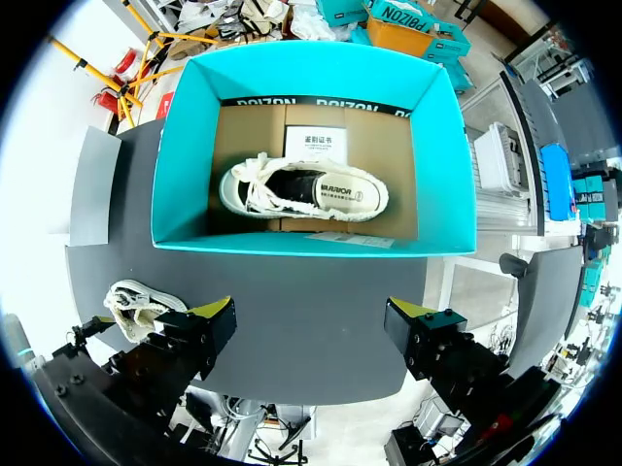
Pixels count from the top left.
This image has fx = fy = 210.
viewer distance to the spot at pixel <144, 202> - 343 millimetres
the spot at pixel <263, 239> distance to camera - 252 millimetres
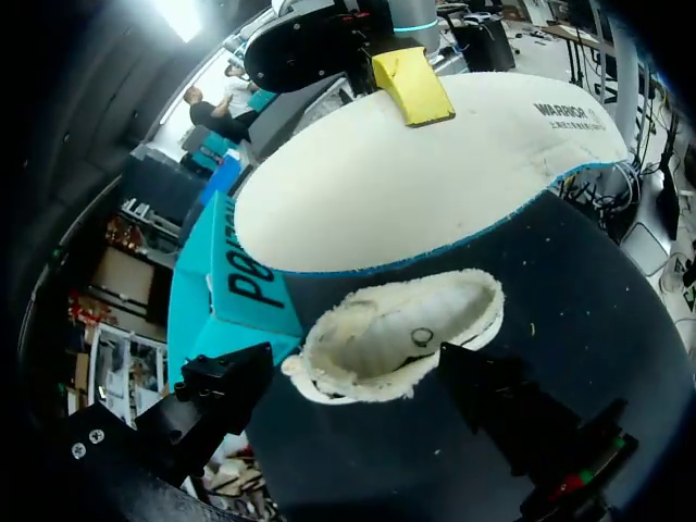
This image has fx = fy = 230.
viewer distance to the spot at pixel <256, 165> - 1077 millimetres
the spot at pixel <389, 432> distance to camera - 219 millimetres
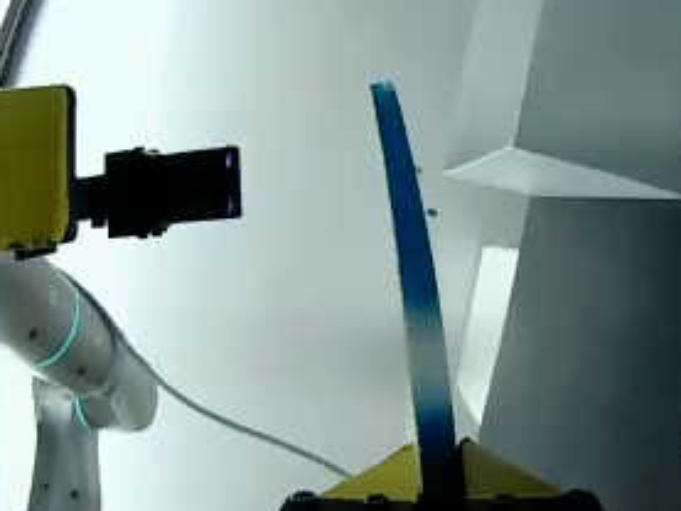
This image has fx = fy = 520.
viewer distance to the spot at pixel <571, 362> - 467 millimetres
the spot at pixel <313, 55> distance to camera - 1570 millimetres
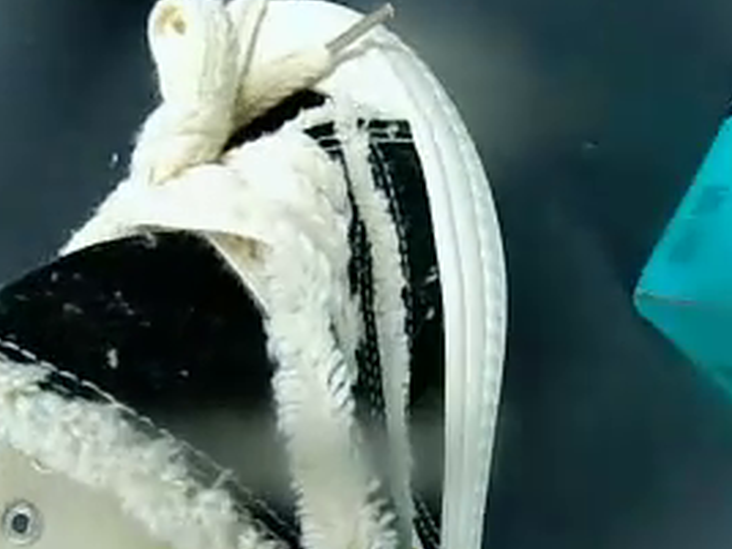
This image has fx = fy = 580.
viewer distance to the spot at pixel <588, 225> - 264 millimetres
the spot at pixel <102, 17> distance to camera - 241 millimetres
